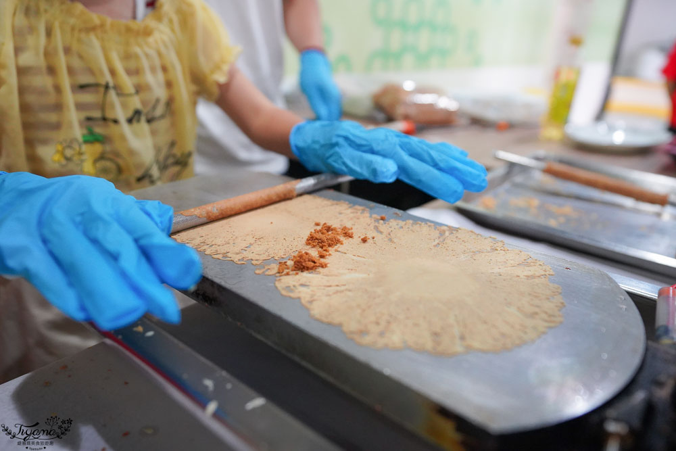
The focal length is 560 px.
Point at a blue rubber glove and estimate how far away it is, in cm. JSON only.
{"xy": [387, 158], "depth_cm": 54.0}
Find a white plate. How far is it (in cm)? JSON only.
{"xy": [616, 137], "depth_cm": 93.9}
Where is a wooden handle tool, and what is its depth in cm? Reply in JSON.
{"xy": [253, 201], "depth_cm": 48.4}
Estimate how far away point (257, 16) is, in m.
0.967
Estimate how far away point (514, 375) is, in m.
0.306
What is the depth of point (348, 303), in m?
0.354
